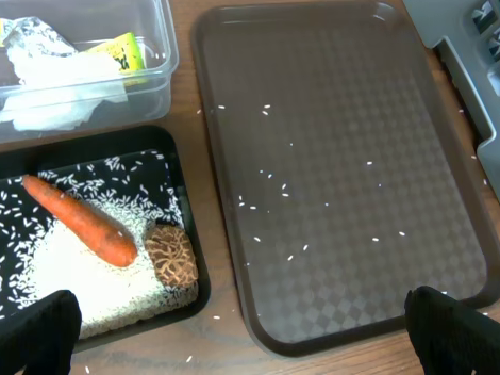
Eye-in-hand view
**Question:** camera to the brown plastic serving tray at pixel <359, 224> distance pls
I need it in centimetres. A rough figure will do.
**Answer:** roughly 38 centimeters

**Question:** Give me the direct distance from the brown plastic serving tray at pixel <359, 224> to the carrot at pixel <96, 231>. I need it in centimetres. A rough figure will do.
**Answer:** roughly 27 centimeters

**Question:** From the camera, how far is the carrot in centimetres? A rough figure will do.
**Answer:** roughly 31 centimeters

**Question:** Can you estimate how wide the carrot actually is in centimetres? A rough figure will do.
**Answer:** roughly 2 centimeters

